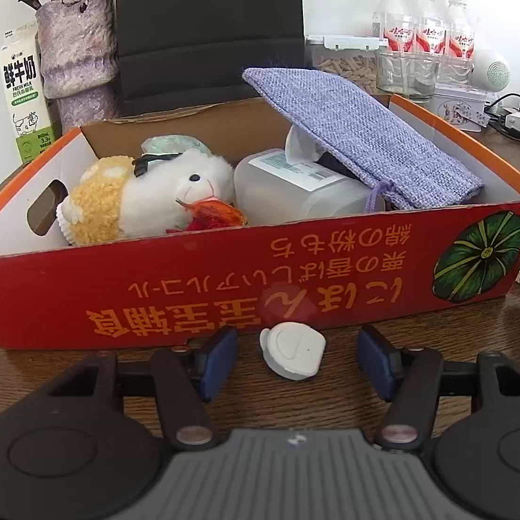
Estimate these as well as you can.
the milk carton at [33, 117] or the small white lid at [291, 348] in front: small white lid
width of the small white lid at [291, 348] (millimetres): 30
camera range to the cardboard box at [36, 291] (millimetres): 131
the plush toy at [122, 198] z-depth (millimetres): 199
